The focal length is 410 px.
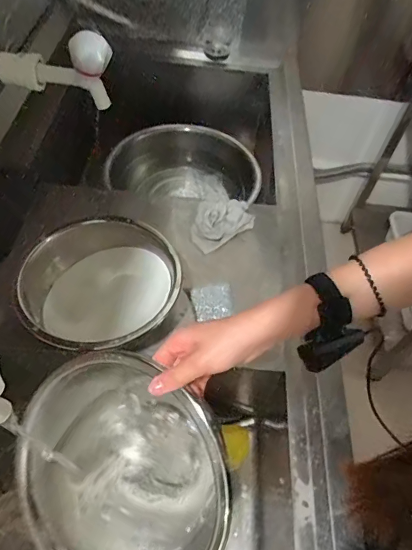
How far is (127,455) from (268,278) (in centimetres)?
46.1

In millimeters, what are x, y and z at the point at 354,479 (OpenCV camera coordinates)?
(215, 296, 598)

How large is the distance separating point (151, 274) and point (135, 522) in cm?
40.5

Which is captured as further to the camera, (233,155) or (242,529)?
(233,155)

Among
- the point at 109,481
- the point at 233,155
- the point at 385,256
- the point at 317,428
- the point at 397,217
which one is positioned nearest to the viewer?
the point at 385,256

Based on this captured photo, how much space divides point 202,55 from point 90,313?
3.336 feet

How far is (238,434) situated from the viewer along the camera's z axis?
0.92m

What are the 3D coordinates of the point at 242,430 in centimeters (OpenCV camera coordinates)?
(8.2, 34.8, 92.5)

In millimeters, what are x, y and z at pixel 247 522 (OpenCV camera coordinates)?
(83, 496, 832)

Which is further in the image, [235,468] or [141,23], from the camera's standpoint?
[141,23]

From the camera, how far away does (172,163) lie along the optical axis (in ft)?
4.62

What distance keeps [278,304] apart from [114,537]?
13.86 inches

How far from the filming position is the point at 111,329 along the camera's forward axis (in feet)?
2.60

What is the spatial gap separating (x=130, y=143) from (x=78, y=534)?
1194 millimetres

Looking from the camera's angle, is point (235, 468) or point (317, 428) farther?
point (235, 468)

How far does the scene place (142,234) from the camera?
2.473 feet

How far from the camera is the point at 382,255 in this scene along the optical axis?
1.430ft

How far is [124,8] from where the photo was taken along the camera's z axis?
4.327 feet

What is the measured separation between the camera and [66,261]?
0.76m

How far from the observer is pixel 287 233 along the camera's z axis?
922 millimetres

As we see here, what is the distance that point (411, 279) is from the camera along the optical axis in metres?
0.44

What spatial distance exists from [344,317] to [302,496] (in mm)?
339

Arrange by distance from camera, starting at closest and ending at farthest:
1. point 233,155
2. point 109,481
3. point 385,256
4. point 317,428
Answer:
point 385,256 → point 109,481 → point 317,428 → point 233,155
